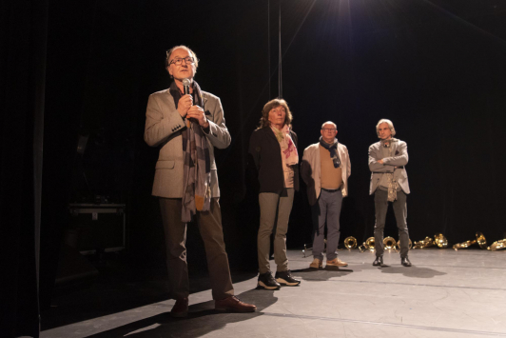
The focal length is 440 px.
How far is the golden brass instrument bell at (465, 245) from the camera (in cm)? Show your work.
Opposite edges: (452, 248), (476, 241)
True size ≈ 38.4 cm
Size in pixels = √((476 - 452)² + (248 - 241)²) = 25 px
Depth = focal length · true size / size in pixels = 440 · 38.4 / 25 = 675.8 cm
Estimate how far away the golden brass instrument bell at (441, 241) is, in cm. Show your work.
Opposite edges: (441, 233), (441, 248)
True size ≈ 24.3 cm
Size in pixels = 248 - 233 = 15 px
Depth = focal length · true size / size in pixels = 440 · 24.3 / 15 = 712.8 cm
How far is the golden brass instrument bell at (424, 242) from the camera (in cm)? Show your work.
Opposite edges: (413, 247), (433, 241)
True size ≈ 34.3 cm
Size in pixels = √((433 - 413)² + (247 - 241)²) = 21 px
Depth = focal length · true size / size in pixels = 440 · 34.3 / 21 = 718.7 cm
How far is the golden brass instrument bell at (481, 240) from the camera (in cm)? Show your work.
Opposite edges: (478, 231), (484, 249)
True size ≈ 29.0 cm
Size in pixels = √((484 - 478)² + (249 - 231)²) = 19 px
Depth = focal length · true size / size in pixels = 440 · 29.0 / 19 = 671.6 cm
